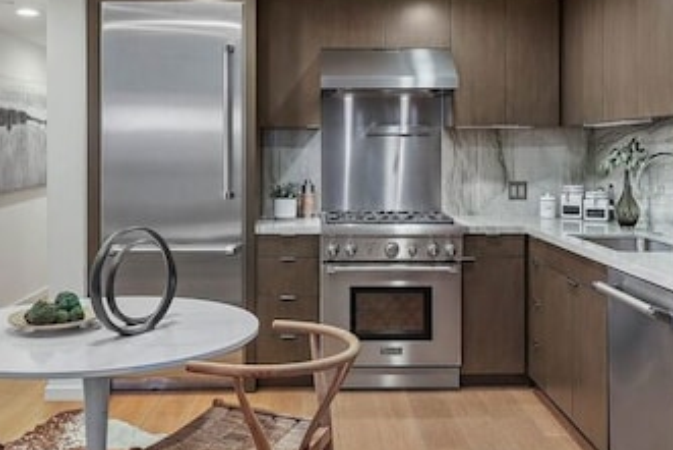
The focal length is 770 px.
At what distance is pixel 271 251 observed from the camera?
14.7ft

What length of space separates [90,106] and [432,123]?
2.13 metres

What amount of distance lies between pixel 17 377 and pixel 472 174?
11.7 ft

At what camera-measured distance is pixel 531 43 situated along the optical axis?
15.5 ft

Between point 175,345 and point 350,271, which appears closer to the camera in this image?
point 175,345

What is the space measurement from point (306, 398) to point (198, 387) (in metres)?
0.62

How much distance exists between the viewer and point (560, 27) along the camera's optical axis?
186 inches

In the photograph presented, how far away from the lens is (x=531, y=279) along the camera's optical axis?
174 inches

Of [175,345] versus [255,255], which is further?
[255,255]

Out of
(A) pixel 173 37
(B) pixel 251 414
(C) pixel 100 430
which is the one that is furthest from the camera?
(A) pixel 173 37

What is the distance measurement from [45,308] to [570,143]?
11.9 ft

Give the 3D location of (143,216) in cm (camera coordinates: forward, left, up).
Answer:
(438, 109, 5)

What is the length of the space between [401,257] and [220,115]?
4.29 ft

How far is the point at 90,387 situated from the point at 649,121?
10.2 ft

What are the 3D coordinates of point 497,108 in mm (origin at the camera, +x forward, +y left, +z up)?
(4770, -998, 722)

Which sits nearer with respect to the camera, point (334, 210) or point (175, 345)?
point (175, 345)

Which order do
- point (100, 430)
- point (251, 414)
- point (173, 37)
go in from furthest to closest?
point (173, 37) → point (100, 430) → point (251, 414)

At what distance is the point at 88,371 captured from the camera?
6.77ft

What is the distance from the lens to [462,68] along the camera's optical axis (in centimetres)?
473

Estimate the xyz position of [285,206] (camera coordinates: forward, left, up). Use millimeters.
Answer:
(4880, 321, 120)

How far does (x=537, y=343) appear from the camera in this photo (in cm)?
435

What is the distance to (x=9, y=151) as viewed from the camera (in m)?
6.30

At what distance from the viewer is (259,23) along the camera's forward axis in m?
4.66
